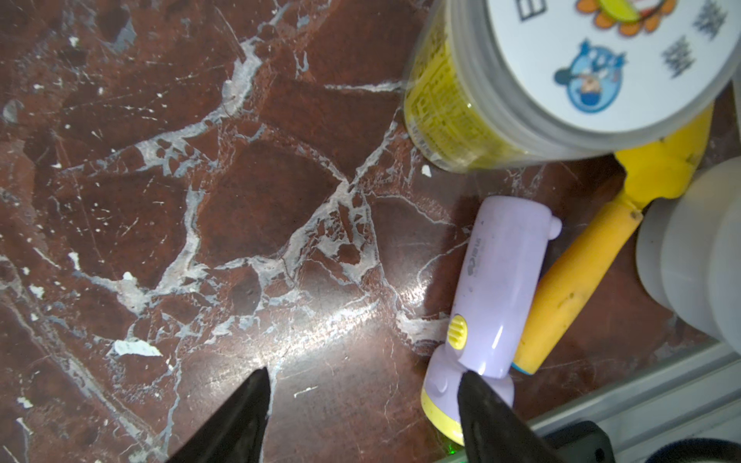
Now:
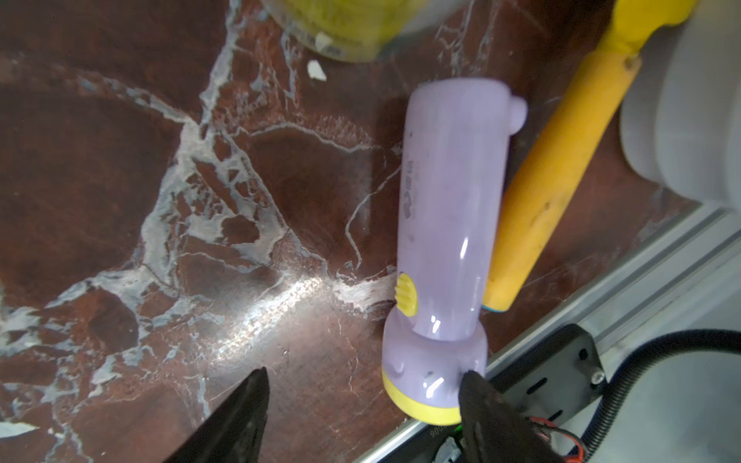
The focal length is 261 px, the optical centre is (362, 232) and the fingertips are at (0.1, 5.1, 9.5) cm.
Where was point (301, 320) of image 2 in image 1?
[366, 335]
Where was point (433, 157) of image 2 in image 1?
[496, 239]
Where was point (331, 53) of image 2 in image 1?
[439, 163]
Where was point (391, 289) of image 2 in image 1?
[438, 332]
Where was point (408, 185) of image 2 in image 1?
[474, 254]
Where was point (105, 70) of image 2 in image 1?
[313, 145]
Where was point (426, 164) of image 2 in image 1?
[490, 242]
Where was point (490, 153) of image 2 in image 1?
[534, 246]
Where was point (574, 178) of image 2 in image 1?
[593, 281]
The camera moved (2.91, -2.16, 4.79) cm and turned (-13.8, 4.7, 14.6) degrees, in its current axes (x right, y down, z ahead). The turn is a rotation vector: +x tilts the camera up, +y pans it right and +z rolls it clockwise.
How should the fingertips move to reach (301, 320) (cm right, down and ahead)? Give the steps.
Same point in image 1: (366, 335)
Lens distortion: small
Without the rotation = (366, 335) rotated by (13.8, -4.7, -14.6) degrees = (362, 267)
Disparity in x = 362 - 301 = 61 px
Pixels from centre = 362 - 362 = 0 px
Depth = (focal length * move right - pixels from centre * move ahead) / disparity = (261 * 2.91 - 0 * 4.79) / 61 = (759.51 - 0) / 61 = 759.51 / 61 = 12.5 cm
Right of the camera ≈ -2.9 cm
Down from the camera ≈ 3.9 cm
From the fingertips = (right, down, depth) - fingertips = (-2.9, 3.9, 12.5) - (0.1, 5.1, 9.5) = (-3.0, -1.2, 3.0) cm
Between the fingers? no
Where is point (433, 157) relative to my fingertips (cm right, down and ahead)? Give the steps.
Same point in image 1: (496, 239)
Lens distortion: small
Without the rotation = (496, 239) rotated by (13.8, -4.7, -14.6) degrees = (464, 145)
Disparity in x = 464 - 433 = 31 px
Pixels from centre = 464 - 362 = 102 px
Depth = (focal length * move right - pixels from centre * move ahead) / disparity = (261 * 2.91 - 102 * 4.79) / 31 = (759.51 - 488.58) / 31 = 270.93 / 31 = 8.7 cm
Right of the camera = (x - centre x) * depth / focal length = (433 - 362) * 8.7 / 261 = 2.4 cm
Down from the camera = (y - centre y) * depth / focal length = (157 - 232) * 8.7 / 261 = -2.5 cm
From the fingertips = (right, down, depth) - fingertips = (2.4, -2.5, 8.7) - (0.1, 5.1, 9.5) = (2.3, -7.6, -0.8) cm
Between the fingers? no
